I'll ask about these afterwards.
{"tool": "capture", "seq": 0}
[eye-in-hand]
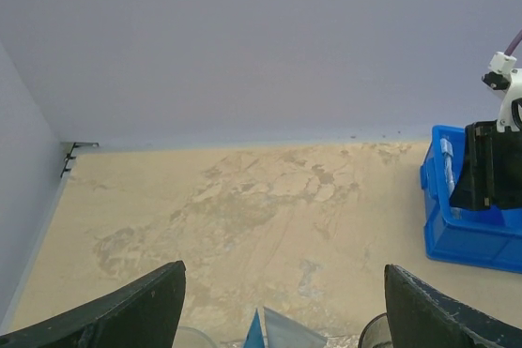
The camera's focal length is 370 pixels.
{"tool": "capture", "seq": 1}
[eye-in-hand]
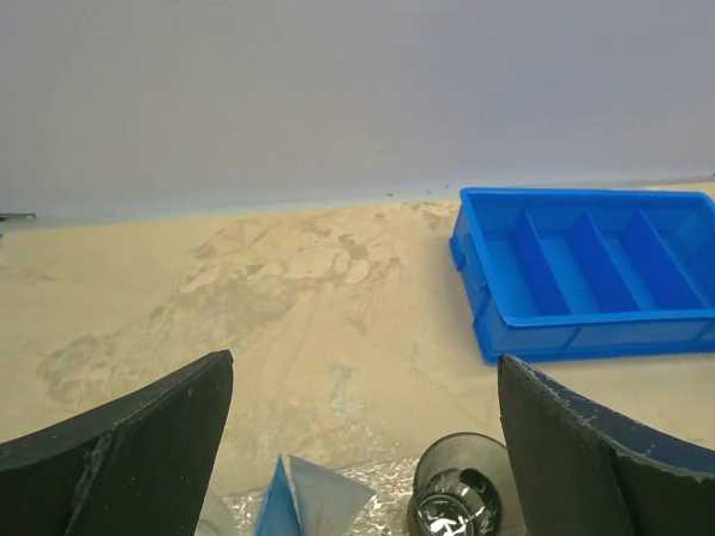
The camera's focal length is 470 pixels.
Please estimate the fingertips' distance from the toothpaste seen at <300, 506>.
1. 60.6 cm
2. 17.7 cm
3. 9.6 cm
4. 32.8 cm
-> 2
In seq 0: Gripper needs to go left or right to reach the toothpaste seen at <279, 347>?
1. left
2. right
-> 1
